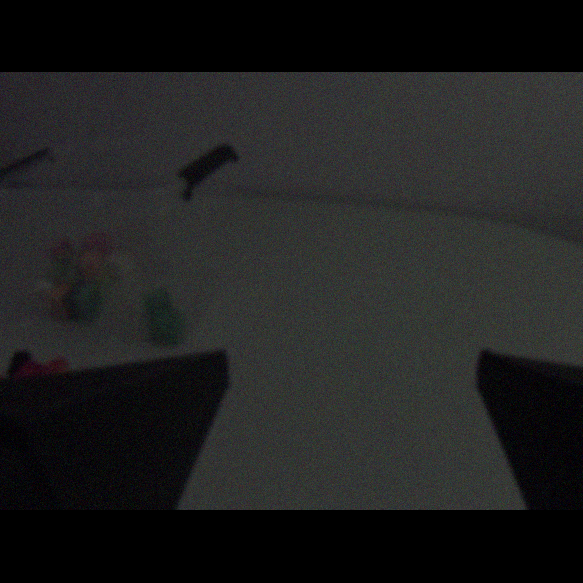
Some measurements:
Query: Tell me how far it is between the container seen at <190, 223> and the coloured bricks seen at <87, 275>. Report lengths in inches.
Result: 4.9
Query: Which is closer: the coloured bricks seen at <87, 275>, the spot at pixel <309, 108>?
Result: coloured bricks seen at <87, 275>
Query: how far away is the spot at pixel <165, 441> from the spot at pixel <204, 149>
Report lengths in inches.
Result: 16.8
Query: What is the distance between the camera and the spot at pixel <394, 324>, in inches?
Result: 17.4
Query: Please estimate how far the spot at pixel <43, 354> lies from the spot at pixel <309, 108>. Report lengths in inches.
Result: 22.8
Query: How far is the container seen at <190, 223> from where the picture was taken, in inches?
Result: 15.1
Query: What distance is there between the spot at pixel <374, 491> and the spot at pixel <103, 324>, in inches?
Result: 13.2
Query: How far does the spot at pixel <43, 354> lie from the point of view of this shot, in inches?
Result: 15.7
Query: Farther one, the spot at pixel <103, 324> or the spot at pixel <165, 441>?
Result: spot at pixel <103, 324>
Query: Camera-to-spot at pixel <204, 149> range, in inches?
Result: 17.6
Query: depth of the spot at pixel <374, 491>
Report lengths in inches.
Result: 10.8
